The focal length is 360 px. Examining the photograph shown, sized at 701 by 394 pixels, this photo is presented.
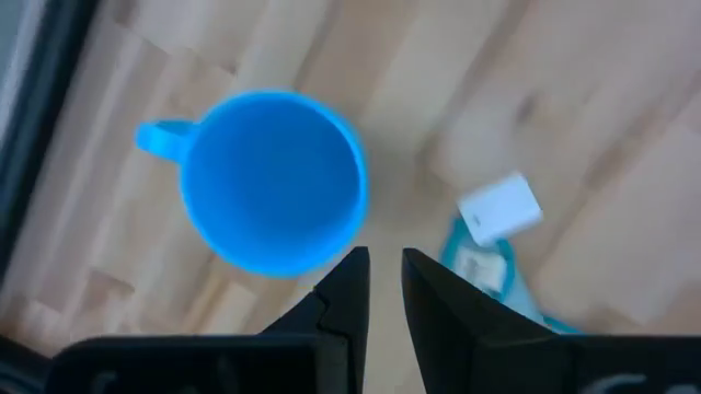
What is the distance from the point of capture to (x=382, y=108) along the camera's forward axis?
0.261 meters

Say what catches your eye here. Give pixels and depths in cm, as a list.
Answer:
- blue mug (274, 180): 26.7 cm
- white tag (498, 208): 26.8 cm

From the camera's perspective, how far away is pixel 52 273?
1.023ft

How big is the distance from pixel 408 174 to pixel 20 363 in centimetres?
38.5

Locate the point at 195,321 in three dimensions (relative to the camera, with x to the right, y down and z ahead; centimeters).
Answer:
(-14.0, 10.7, 31.2)

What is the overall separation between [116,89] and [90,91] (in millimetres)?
22

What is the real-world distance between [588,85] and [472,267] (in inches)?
6.06

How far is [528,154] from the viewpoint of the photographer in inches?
10.21

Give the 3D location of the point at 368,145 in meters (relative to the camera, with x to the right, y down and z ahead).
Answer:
(0.011, -0.042, 0.267)

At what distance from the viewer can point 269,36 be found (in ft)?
0.840

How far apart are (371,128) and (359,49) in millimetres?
56

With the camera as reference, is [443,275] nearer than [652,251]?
Yes

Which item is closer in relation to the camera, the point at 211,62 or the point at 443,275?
the point at 443,275

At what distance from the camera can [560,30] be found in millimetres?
240

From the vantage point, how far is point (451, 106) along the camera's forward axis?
0.841ft

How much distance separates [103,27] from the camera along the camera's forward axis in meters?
0.263

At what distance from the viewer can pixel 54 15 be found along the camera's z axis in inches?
10.10
